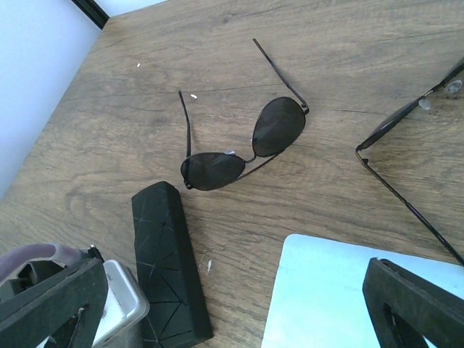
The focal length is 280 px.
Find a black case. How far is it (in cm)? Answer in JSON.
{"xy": [176, 322], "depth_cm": 23.2}
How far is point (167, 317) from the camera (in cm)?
23.6
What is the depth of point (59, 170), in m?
0.49
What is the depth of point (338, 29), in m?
0.33
